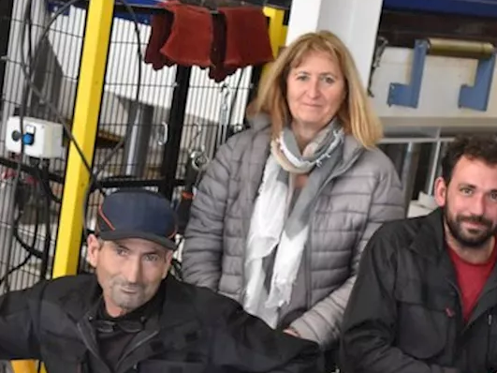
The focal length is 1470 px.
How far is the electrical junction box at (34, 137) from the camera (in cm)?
368.0
